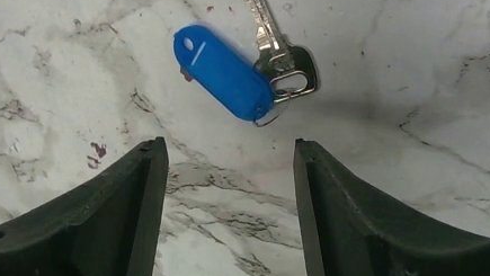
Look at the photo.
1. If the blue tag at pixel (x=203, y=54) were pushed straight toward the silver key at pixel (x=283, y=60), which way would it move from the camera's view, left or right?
right
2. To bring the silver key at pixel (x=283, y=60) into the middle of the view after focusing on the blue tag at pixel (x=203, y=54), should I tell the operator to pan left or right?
right
